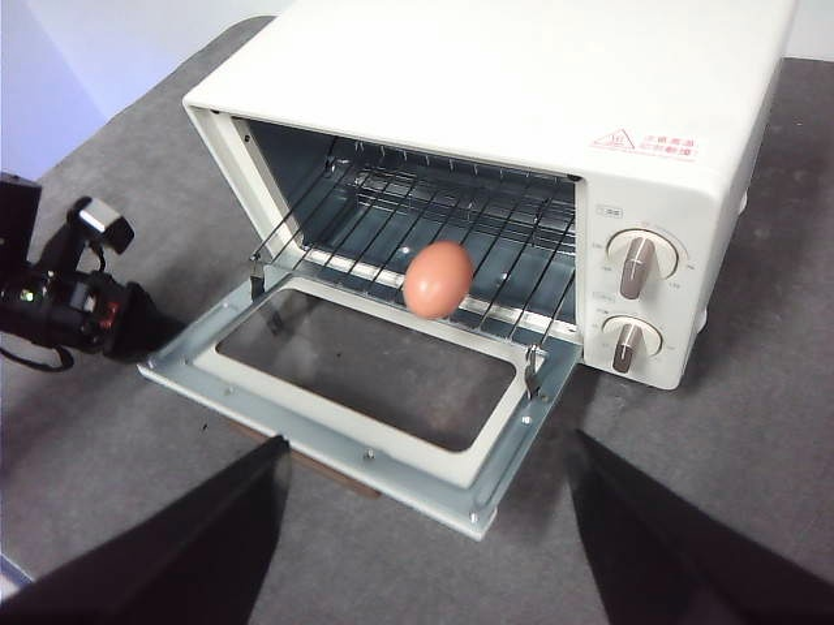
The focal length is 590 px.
Prompt: What's the z-distance of the egg from the camera? Roughly is fine.
Response: 37 centimeters

Prompt: What's the z-distance of the toaster oven from the camera? Roughly is fine.
Response: 31 centimeters

Prompt: Tell me how wide the egg is. Roughly is fine.
Response: 4 centimeters

